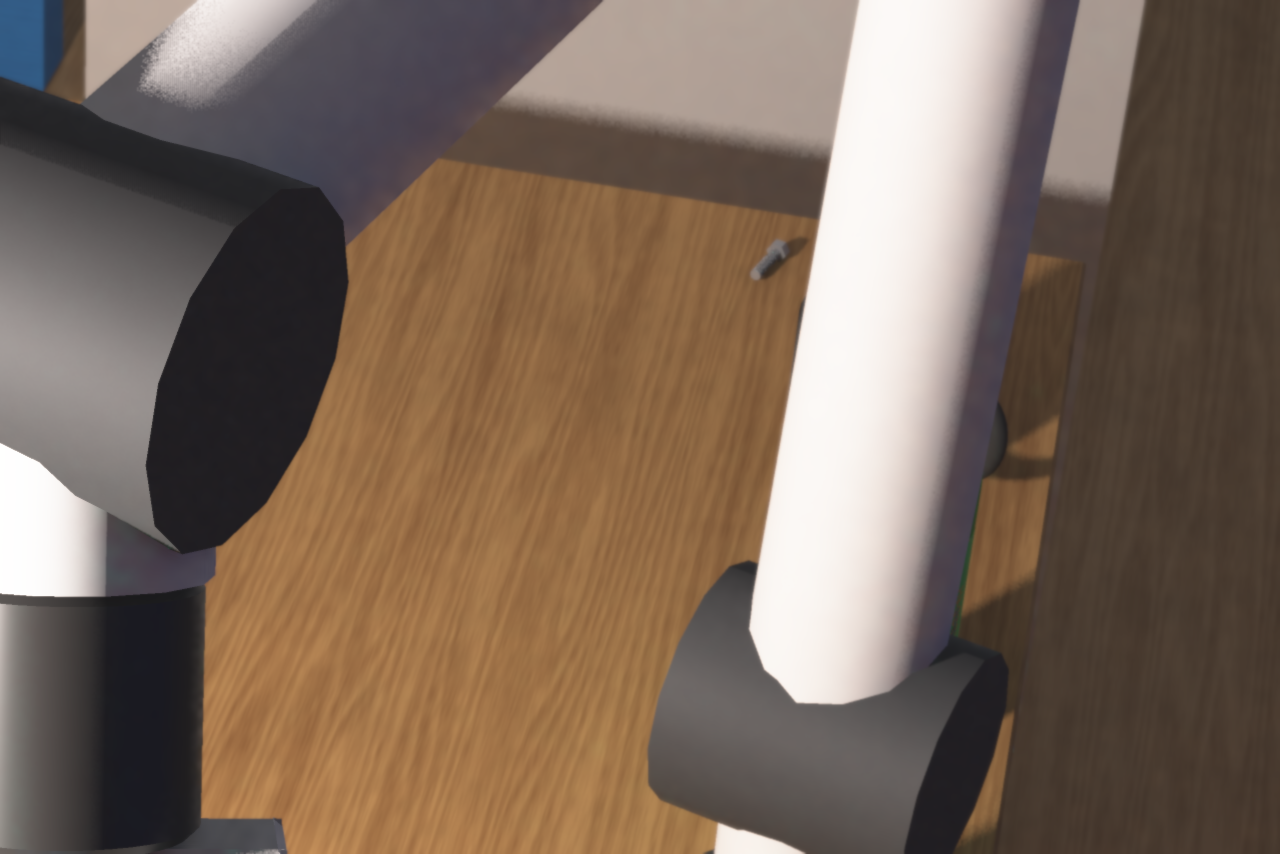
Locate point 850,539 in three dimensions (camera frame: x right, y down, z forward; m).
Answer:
(0.077, 0.041, 1.507)

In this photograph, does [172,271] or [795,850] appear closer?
[172,271]

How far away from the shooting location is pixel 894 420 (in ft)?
4.86

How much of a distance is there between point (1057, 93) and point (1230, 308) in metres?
1.84

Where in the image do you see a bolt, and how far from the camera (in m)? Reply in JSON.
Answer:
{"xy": [772, 256], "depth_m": 2.112}

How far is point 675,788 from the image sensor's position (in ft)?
5.17

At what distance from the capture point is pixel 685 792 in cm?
157.6

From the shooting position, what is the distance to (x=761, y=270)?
6.895 ft

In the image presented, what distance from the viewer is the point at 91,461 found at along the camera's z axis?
1.02 m

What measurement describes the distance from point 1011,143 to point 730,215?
2.374 ft

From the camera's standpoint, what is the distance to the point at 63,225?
1.02 metres

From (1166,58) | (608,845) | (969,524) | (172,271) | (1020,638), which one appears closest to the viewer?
(172,271)

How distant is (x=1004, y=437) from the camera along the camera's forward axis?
1.92 m

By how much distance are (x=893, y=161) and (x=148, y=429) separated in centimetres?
48.7

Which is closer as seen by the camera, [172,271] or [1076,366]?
[172,271]

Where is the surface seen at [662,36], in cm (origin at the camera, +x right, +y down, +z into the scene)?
(1.3, -22.7, 240.9)

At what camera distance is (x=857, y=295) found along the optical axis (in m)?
1.47

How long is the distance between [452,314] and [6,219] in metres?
1.04
